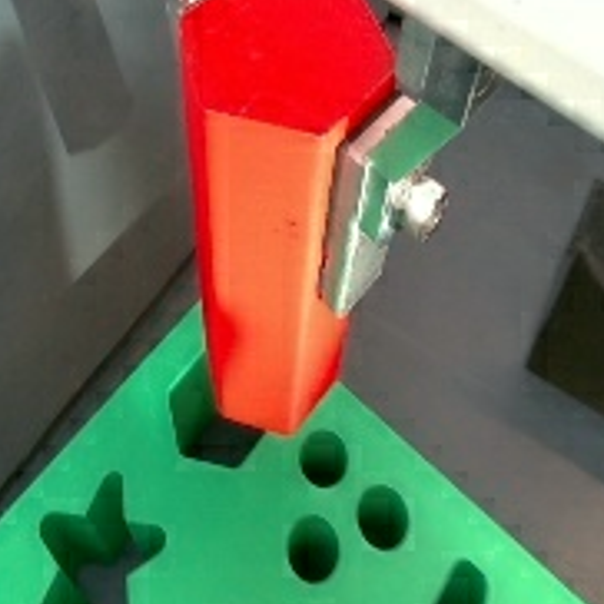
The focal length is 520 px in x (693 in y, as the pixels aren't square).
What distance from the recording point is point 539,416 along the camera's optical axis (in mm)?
309

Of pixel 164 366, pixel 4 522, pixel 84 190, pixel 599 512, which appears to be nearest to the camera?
pixel 4 522

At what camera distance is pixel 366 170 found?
4.49 inches

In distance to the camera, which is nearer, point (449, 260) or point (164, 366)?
point (164, 366)

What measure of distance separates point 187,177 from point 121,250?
2.48 inches

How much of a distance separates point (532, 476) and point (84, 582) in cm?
23.9

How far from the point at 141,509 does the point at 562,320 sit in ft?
0.75

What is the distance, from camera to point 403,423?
30.3 centimetres

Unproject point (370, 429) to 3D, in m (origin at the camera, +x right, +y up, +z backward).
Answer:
(0.031, -0.044, -0.244)

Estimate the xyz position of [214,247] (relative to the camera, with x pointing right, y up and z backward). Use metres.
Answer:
(-0.024, 0.011, -0.138)

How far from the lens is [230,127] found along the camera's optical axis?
11.6 cm

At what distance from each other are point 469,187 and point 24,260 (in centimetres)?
30.9

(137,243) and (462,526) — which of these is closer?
(462,526)

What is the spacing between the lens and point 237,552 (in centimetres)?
21.4

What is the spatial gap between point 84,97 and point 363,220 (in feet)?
0.83

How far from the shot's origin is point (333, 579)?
210mm

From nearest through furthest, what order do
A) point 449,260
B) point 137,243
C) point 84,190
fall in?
1. point 84,190
2. point 137,243
3. point 449,260

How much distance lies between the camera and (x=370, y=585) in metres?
0.21

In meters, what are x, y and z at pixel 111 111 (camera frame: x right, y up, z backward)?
(-0.122, 0.091, -0.321)

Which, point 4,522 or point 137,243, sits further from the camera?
point 137,243

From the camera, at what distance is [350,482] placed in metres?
0.23

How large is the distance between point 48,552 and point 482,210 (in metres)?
0.33

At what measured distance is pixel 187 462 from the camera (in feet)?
0.76
